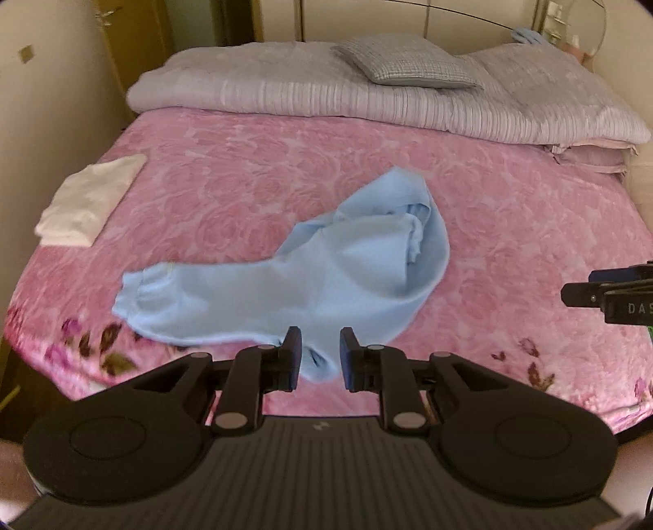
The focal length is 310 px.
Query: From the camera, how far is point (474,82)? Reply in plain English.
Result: Estimated at 31.6 in.
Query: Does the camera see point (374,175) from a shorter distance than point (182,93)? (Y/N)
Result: Y
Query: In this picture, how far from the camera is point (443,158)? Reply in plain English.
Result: Its depth is about 29.4 in.
